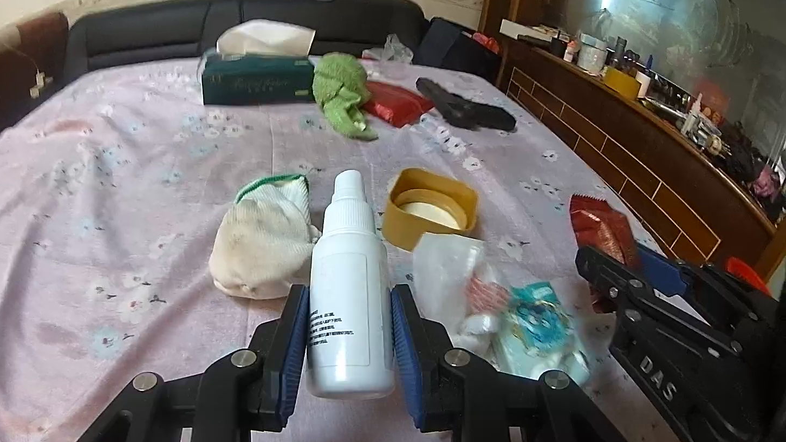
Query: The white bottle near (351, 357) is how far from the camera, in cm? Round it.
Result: 9 centimeters
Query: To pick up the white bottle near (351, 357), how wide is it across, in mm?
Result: 26 millimeters
